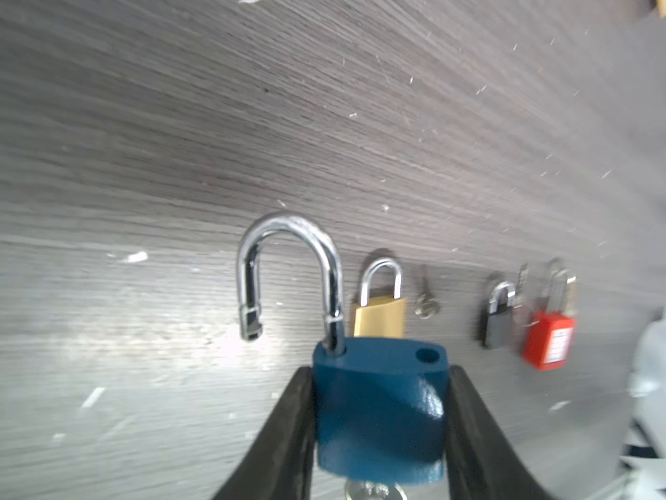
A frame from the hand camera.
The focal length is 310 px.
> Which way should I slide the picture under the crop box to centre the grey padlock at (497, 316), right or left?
left
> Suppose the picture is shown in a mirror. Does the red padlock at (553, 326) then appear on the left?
yes
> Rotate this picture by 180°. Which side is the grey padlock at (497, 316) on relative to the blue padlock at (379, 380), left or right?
left
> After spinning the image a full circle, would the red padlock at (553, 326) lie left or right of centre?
right
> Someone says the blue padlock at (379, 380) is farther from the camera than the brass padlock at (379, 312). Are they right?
no
